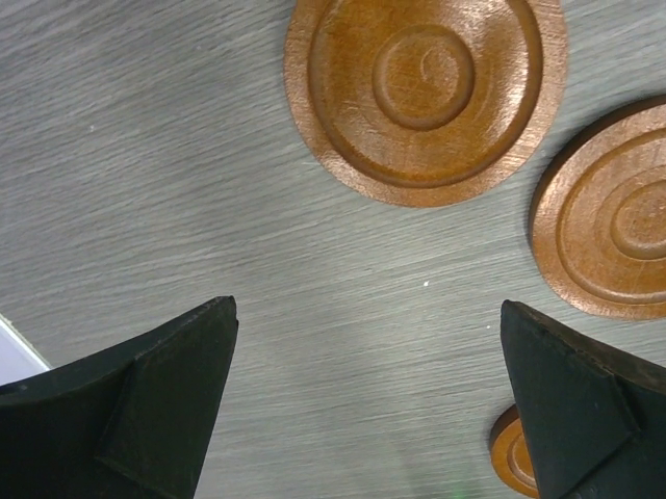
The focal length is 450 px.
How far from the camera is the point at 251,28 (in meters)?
0.187

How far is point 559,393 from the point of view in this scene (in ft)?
0.319

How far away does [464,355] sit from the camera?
0.855 feet

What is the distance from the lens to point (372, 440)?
1.045 feet

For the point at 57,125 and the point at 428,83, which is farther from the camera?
the point at 57,125

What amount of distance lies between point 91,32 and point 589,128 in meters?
0.215

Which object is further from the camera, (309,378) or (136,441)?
(309,378)

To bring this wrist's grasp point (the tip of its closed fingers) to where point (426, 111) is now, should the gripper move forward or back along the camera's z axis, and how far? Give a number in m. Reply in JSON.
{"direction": "forward", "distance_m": 0.035}

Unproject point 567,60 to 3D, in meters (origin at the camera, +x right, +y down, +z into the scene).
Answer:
(0.093, -0.075, 0.169)

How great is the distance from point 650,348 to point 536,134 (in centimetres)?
15.2

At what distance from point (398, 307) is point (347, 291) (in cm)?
3.0

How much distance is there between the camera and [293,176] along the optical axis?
0.718 feet

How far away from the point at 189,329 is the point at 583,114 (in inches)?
6.75

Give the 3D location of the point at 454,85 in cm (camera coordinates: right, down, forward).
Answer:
(4.9, -6.6, 17.8)

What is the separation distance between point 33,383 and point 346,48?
0.148 metres

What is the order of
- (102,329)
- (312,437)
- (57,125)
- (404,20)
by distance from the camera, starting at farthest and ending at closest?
(312,437)
(102,329)
(57,125)
(404,20)

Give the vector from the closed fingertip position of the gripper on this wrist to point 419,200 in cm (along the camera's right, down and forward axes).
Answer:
(2.8, -4.1, 5.1)

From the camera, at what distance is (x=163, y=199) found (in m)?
0.239

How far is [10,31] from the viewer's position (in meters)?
0.207

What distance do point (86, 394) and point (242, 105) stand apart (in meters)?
0.156

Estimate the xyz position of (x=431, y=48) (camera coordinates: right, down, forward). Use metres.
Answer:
(0.039, -0.079, 0.173)

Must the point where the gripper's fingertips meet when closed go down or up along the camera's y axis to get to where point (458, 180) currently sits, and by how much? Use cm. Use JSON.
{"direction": "up", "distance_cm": 4.9}

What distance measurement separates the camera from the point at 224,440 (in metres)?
0.347

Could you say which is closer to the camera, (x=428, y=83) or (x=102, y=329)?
(x=428, y=83)

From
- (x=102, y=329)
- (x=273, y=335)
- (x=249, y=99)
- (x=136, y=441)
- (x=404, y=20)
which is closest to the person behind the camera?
(x=136, y=441)

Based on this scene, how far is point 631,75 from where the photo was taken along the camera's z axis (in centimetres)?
16.7

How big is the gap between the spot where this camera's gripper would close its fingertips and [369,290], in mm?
99
